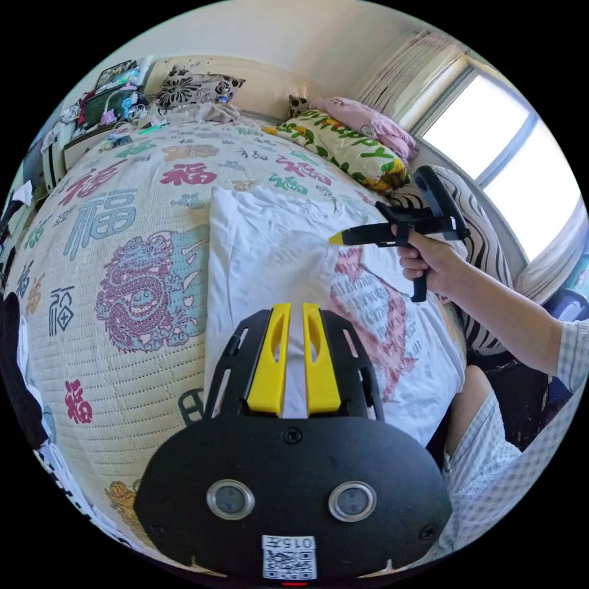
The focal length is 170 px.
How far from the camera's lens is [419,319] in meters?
0.342

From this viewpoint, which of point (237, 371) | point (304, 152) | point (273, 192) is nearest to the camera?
point (237, 371)

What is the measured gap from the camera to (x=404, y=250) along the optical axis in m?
0.192

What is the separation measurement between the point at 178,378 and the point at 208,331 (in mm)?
59

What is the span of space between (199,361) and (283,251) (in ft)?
0.641

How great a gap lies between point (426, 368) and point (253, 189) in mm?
526

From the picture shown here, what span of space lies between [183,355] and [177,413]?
0.059 metres

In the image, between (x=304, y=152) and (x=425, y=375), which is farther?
(x=304, y=152)

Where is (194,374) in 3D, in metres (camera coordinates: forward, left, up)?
(0.142, 0.103, -0.073)

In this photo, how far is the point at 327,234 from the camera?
341mm

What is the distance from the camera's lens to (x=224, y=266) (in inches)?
8.31

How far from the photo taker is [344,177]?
0.719 meters

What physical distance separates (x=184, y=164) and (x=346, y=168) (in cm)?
84.2

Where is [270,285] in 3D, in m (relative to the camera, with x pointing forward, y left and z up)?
(0.225, 0.038, 0.020)

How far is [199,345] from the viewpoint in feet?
0.516

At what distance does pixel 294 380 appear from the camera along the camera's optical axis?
175 mm

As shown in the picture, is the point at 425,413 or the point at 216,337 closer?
the point at 216,337

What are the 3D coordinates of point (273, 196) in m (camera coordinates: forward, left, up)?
(0.335, 0.054, 0.227)

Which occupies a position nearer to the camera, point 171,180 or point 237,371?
point 237,371

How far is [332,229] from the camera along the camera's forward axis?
1.178 ft

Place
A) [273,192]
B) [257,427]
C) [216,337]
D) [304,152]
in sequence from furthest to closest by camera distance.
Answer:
[304,152], [273,192], [216,337], [257,427]

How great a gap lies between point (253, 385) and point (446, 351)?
0.513m

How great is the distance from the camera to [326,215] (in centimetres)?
38.2
